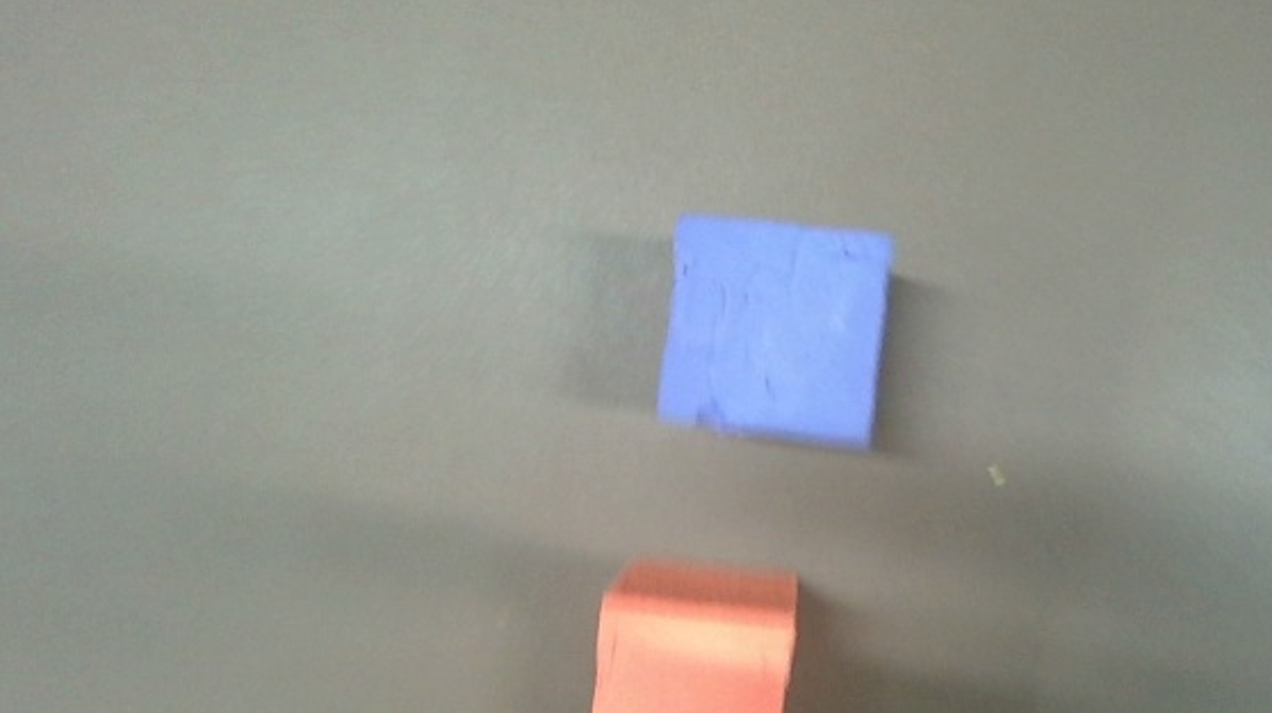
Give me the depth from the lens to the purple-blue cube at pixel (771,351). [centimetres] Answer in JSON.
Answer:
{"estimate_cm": 25.0}
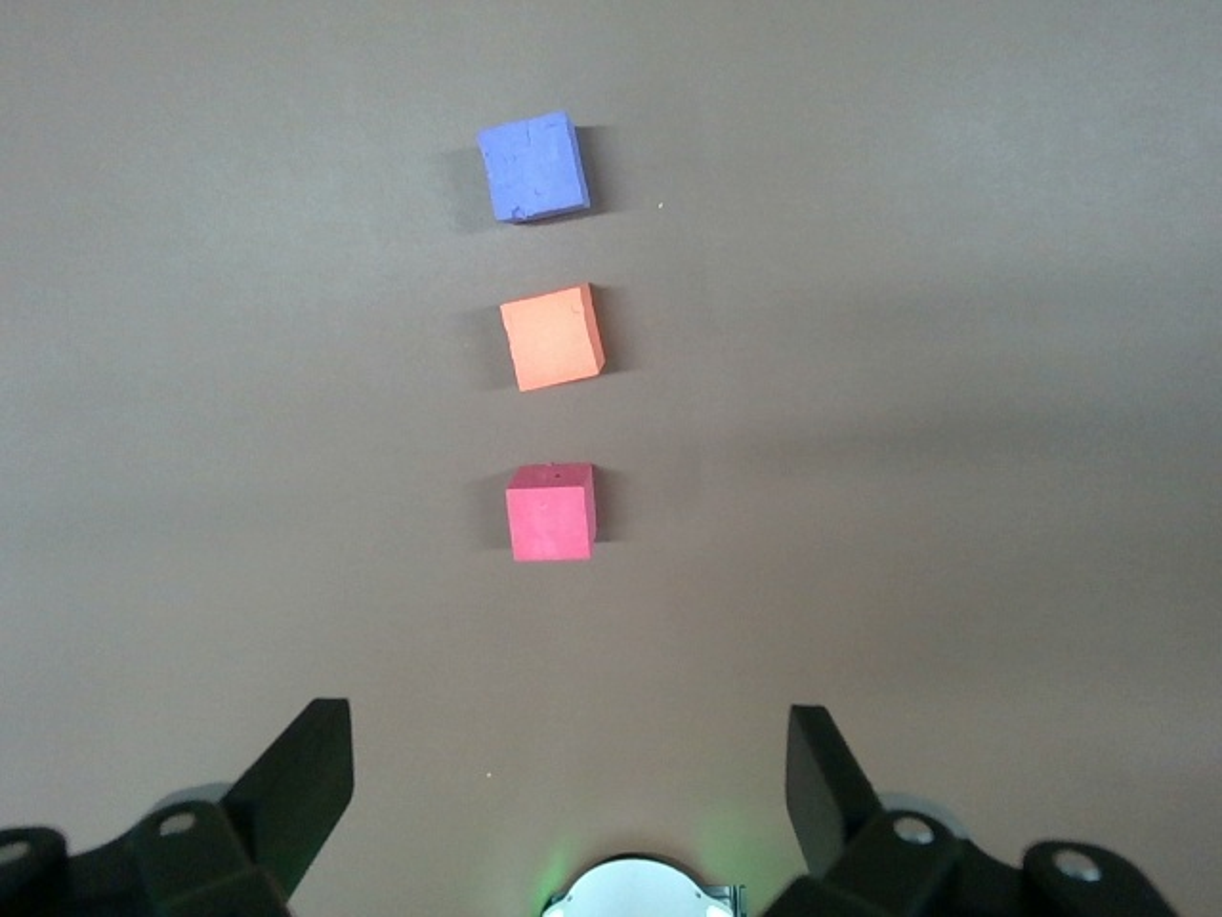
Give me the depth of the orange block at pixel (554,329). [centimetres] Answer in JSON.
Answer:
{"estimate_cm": 51.5}
